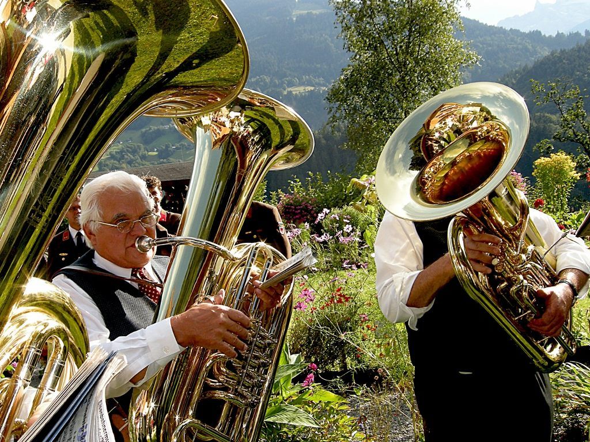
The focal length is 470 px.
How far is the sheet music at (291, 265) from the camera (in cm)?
163.6
